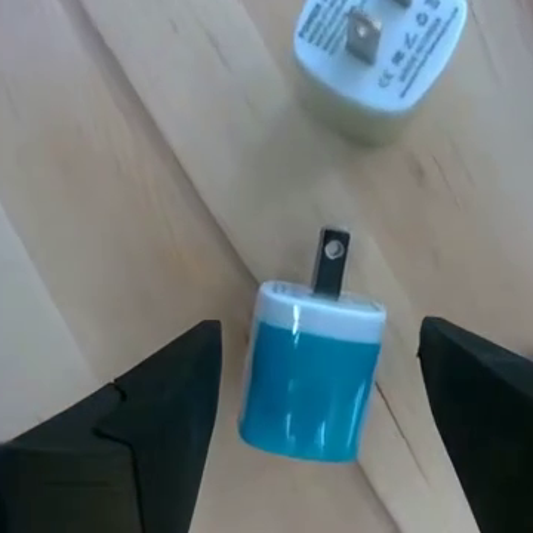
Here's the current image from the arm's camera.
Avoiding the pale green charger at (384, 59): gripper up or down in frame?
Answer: down
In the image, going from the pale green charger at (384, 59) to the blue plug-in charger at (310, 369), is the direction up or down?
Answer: down
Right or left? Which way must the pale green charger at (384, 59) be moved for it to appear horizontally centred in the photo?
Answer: left
